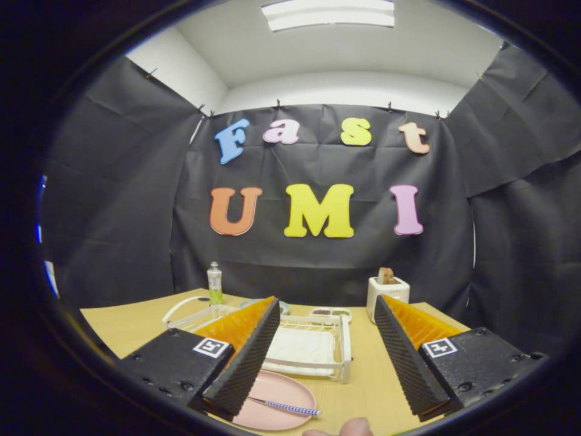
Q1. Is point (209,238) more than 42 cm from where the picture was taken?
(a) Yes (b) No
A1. a

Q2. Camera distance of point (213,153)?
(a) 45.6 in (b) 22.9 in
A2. a

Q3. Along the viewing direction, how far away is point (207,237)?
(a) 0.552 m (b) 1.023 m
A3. b

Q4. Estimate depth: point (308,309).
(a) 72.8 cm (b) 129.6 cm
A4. a

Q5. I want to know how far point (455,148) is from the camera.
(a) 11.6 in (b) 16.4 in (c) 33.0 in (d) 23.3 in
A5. c

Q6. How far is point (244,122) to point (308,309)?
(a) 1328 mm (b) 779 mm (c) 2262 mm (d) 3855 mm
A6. a

